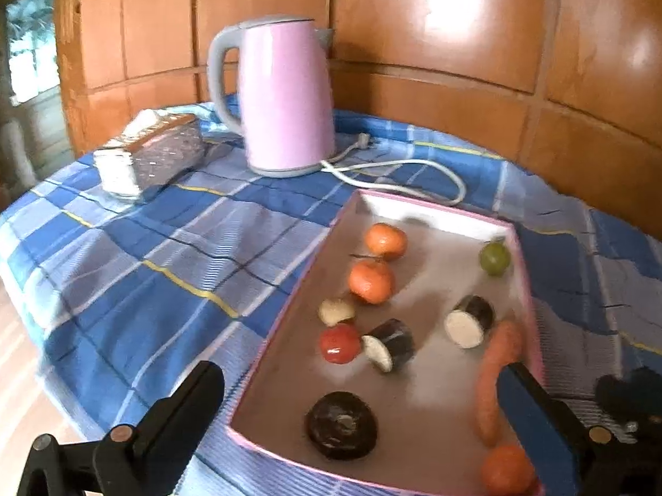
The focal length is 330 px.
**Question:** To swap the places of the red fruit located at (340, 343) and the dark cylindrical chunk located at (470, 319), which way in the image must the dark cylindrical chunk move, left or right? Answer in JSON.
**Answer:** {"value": "left"}

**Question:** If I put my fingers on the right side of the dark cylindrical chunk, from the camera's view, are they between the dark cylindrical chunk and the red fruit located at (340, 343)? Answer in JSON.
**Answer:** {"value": "no"}

